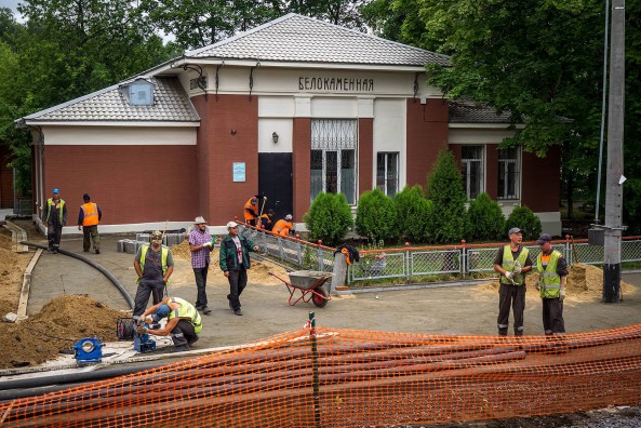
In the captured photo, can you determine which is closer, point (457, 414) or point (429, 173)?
point (457, 414)

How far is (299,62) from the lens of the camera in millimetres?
25899

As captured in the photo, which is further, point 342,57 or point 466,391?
point 342,57

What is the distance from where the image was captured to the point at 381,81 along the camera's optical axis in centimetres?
2780

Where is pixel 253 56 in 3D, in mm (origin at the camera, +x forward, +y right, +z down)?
(25601, -2204, -5171)

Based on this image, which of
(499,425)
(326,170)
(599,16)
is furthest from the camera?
(326,170)

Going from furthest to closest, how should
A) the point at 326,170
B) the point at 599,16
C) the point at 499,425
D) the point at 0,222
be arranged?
the point at 0,222 > the point at 326,170 > the point at 599,16 > the point at 499,425

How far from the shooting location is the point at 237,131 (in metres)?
26.0

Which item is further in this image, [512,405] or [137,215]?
[137,215]

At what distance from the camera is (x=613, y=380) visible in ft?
36.9

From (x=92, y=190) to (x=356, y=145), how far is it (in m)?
9.23

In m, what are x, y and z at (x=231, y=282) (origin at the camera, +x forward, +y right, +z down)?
(15.74, -1.79, 1.39)

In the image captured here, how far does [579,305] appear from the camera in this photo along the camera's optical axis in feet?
56.7

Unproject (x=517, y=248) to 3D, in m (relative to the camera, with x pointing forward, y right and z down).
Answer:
(13.42, 3.38, 0.58)

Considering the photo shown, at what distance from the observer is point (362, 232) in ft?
82.0

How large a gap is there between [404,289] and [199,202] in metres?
10.8

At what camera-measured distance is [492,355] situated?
11001mm

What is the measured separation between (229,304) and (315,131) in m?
11.9

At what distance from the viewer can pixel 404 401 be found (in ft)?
33.5

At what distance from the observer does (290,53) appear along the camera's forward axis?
26.4 meters

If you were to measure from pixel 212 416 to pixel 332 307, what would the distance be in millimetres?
7460

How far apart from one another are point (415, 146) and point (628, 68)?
25.6 ft

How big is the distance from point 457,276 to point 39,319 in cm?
1032
